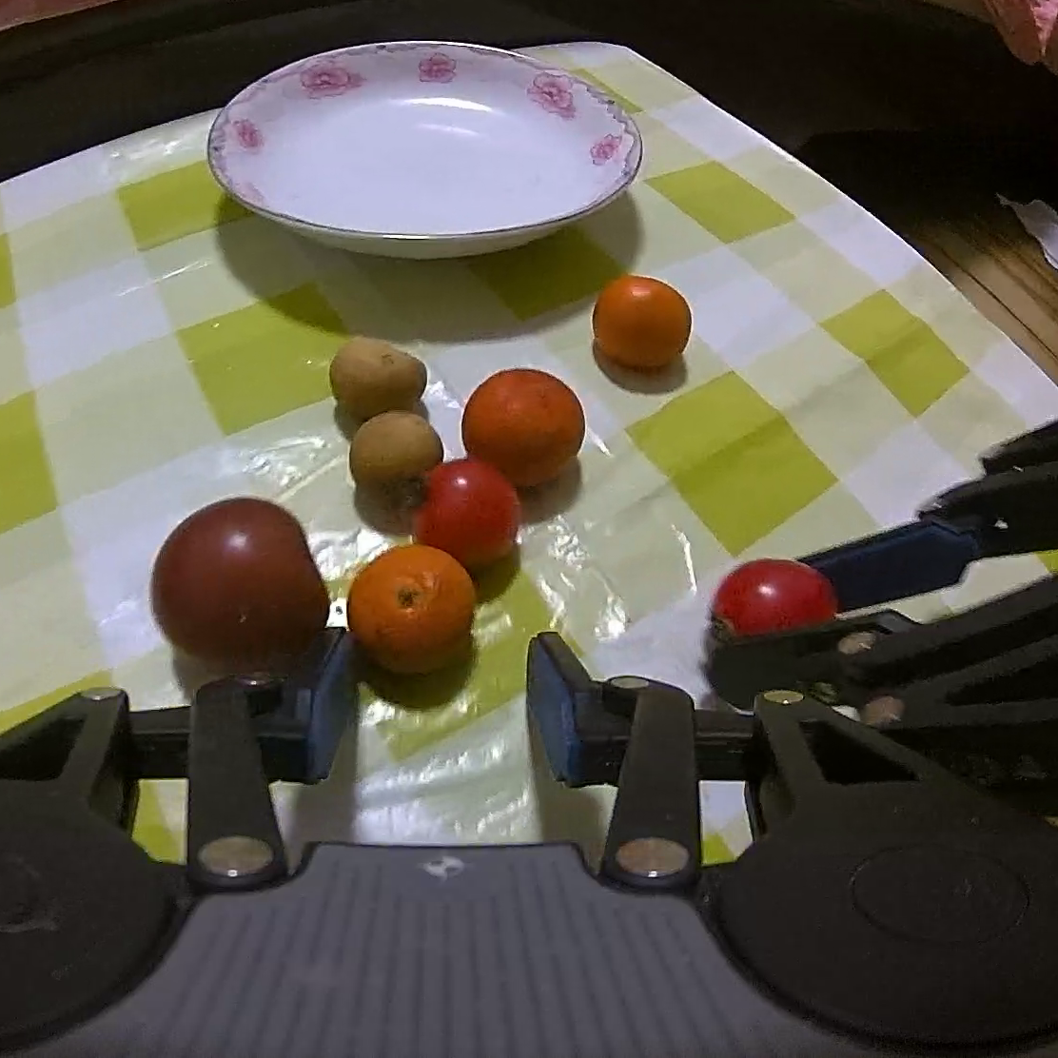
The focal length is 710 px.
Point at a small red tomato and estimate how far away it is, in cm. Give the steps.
Location: (471, 510)
Opposite edges: (423, 500), (518, 527)
Size in pixels = √((518 - 423)² + (527 - 500)²) = 99 px
Real size ≈ 2.5 cm
Distance from the camera = focal length · real size / size in pixels = 710 · 2.5 / 99 = 17.9 cm
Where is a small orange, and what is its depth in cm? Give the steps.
Location: (413, 600)
Opposite edges: (411, 544), (411, 673)
Size in pixels = 673 - 544 = 129 px
Real size ≈ 3.0 cm
Distance from the camera = focal length · real size / size in pixels = 710 · 3.0 / 129 = 16.5 cm
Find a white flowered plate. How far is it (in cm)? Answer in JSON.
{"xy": [413, 149], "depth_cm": 30.3}
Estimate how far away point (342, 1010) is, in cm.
3.9
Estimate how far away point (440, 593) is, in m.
0.16
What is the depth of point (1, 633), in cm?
16.5
